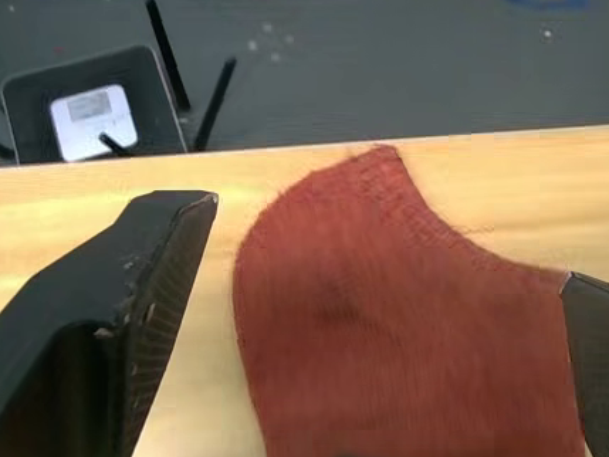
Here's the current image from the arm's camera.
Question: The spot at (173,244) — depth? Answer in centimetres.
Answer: About 7.9 centimetres from the camera.

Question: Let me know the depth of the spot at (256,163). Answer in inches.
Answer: Roughly 7.3 inches from the viewpoint.

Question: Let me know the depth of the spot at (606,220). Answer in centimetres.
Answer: It's 18.0 centimetres away.

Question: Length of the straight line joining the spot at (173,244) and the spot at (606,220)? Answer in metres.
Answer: roughly 0.158 metres

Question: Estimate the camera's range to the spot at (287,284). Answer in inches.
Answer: 6.4 inches, roughly.

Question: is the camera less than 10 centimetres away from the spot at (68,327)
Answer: yes

